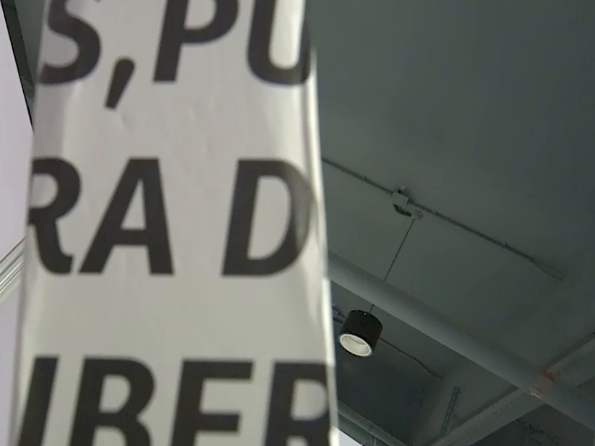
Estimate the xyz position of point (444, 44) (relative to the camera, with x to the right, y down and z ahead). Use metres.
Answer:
(0.584, -0.722, 2.394)

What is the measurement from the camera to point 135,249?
5.8 cm

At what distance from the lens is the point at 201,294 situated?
0.06m

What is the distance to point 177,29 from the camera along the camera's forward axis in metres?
0.07

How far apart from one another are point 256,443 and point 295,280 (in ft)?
0.06

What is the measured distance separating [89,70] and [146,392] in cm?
4.0

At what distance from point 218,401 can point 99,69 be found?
4.3cm

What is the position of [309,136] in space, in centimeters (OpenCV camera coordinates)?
(0.1, -1.1, 6.8)

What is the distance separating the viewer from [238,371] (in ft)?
0.20

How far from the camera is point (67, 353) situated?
0.05m

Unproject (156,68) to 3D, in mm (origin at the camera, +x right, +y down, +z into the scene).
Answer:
(-19, -20, 63)

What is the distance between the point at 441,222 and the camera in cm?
298.1

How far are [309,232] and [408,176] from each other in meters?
2.90

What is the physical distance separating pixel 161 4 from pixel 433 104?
263.8 cm

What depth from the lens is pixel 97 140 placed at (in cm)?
5.9

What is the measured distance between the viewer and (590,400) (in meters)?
2.35

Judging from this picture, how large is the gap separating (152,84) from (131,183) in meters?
0.01

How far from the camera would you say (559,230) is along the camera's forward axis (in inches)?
107.64
